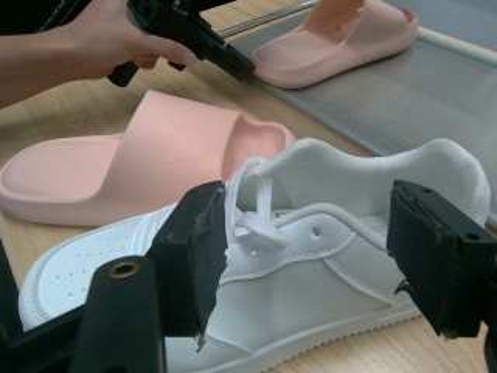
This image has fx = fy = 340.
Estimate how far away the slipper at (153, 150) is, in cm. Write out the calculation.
True size ~ 21.1 cm
Opposite edges: (9, 214), (238, 113)
Size in the image = sqrt((238 - 9)**2 + (214 - 113)**2) = 250 px
Distance from the camera = focal length * true size / size in the image = 340 * 21.1 / 250 = 28.7 cm
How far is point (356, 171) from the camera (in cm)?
20.9
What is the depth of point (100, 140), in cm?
30.8
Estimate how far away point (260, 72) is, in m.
0.394
